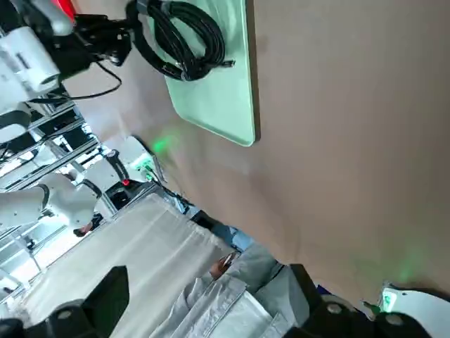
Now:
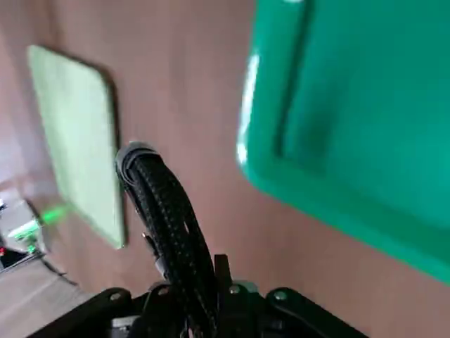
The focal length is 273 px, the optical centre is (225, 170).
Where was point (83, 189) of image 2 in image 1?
[200, 95]
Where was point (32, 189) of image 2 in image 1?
[139, 121]
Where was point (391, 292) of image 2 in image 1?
out of view
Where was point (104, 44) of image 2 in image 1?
out of view
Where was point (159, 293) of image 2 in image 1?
on the gripper
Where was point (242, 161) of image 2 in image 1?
out of view
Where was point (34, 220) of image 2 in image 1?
[145, 153]
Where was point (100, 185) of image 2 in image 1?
[223, 80]
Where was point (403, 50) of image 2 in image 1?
out of view
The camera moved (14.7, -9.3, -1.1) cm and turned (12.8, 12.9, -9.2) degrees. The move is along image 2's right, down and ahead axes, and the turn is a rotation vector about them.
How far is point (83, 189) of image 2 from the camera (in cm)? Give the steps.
Same point in image 1: (200, 95)
Lens distortion: small
Corrected for the turn = (200, 95) rotated by (-12.8, -12.9, 9.2) degrees = (146, 148)
Parallax in x = 146 - 83 = 63 px
Pixels from centre = 146 - 225 = -79 px
Depth = (focal length * move right - pixels from centre * move ahead) / parallax = (273 * 14.7 - (-79) * (-1.1)) / 63 = (4013.1 - 86.9) / 63 = 3926.2 / 63 = 62.3 cm
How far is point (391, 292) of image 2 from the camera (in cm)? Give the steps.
Same point in image 1: out of view, so can't triangulate
Estimated depth ≈ 25.5 cm
